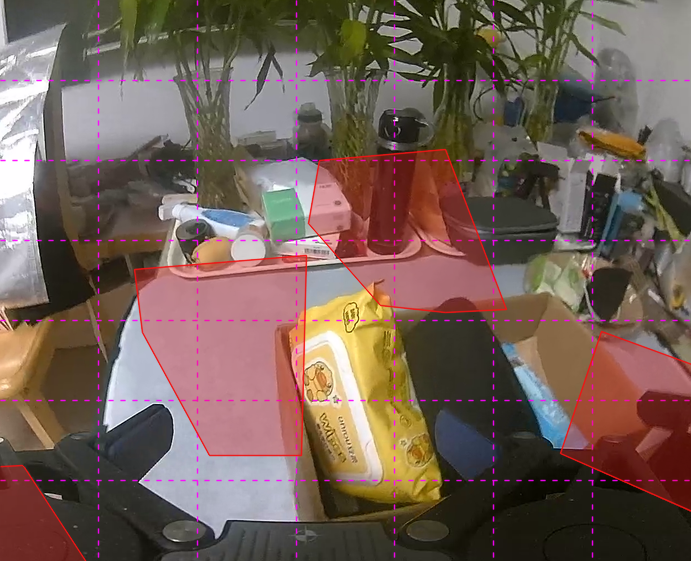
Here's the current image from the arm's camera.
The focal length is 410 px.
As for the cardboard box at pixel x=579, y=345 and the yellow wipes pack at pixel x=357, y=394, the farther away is the cardboard box.
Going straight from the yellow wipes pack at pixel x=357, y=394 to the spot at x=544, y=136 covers thirty-four inches.
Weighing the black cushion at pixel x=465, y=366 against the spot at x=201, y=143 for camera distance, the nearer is the black cushion at pixel x=465, y=366.
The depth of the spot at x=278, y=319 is twenty-one inches.
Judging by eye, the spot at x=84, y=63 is twenty-six inches from the camera.
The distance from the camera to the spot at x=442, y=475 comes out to nine inches.
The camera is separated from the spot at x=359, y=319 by nine inches.
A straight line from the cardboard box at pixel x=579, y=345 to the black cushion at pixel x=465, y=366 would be six inches long.
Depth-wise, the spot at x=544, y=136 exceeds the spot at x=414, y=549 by thirty inches.
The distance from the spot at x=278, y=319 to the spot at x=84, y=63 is twenty-eight inches.
